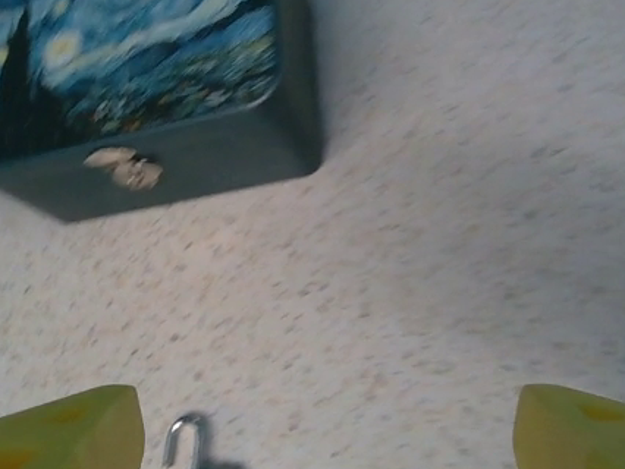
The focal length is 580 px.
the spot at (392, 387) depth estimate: 252mm
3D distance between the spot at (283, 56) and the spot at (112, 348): 174mm
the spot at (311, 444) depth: 255mm
